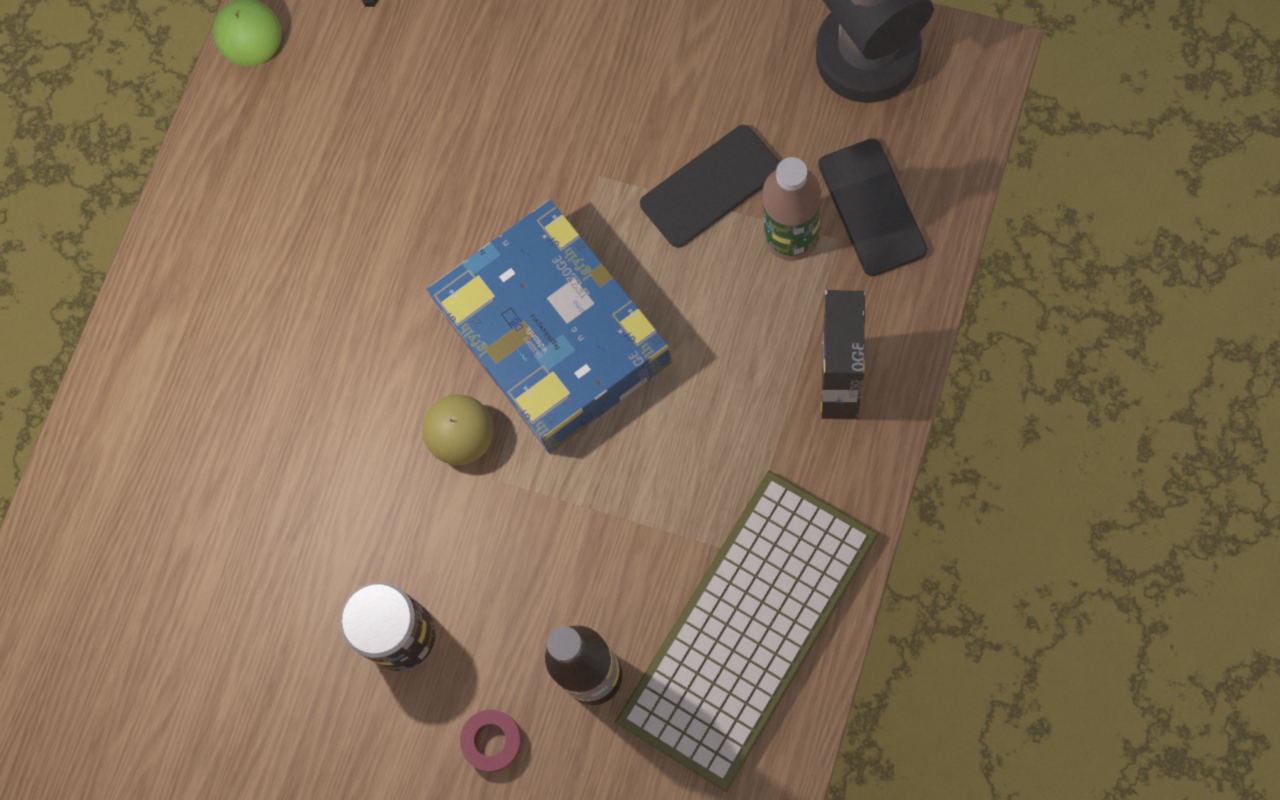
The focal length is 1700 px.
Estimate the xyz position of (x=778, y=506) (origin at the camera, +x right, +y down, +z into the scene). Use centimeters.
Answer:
(14.2, 10.9, 173.4)

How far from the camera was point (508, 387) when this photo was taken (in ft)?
5.728

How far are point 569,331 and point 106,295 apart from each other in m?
0.536

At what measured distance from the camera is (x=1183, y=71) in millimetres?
2644

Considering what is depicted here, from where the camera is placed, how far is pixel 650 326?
1.751m

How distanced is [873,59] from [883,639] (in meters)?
0.974

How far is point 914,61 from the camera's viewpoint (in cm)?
184.0

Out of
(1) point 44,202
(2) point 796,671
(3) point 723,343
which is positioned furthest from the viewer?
(1) point 44,202

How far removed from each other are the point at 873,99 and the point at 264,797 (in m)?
0.978

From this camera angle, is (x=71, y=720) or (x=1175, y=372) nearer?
(x=71, y=720)

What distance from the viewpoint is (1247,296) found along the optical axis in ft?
8.317

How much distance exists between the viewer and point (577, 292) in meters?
1.768

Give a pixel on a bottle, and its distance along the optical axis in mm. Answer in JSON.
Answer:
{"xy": [791, 210], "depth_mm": 1702}

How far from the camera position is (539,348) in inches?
69.09

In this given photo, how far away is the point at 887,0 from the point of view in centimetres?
170.2

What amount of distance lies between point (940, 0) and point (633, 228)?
109.0 centimetres

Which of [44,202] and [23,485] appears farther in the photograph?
[44,202]

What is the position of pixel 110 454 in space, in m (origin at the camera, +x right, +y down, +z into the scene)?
(-0.571, 0.059, 1.830)
